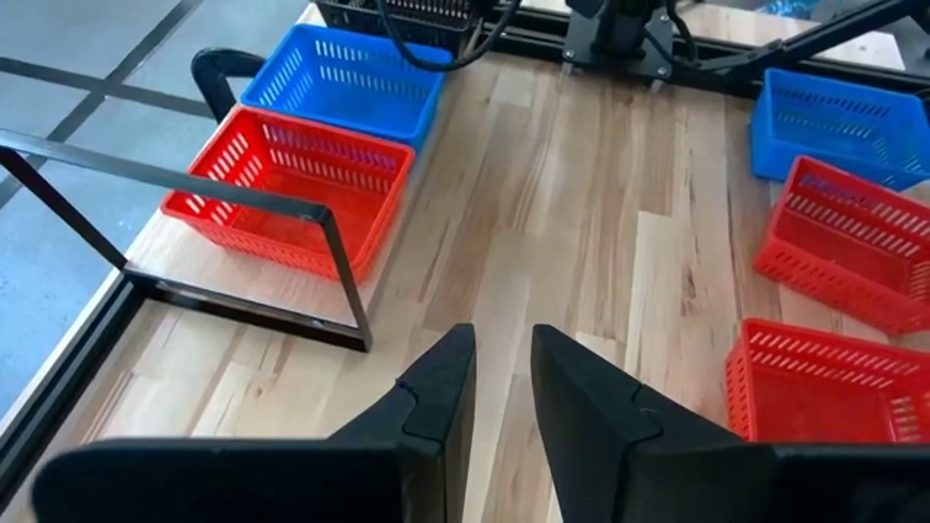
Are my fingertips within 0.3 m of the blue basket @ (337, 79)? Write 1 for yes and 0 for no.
0
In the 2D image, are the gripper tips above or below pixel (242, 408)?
above
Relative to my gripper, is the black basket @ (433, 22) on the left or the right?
left
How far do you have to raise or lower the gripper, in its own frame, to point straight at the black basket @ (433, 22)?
up 0.120 m
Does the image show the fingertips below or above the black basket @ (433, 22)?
below
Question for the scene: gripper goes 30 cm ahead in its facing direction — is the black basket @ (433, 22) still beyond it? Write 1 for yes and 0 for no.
1
